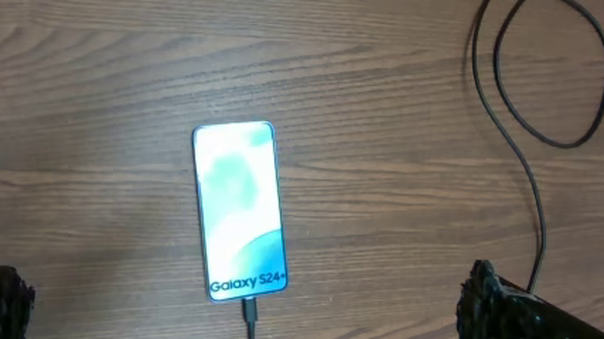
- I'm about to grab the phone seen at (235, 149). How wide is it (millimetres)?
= 75
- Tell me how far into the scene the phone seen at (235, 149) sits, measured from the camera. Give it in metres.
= 0.424
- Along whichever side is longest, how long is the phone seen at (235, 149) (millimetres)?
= 158
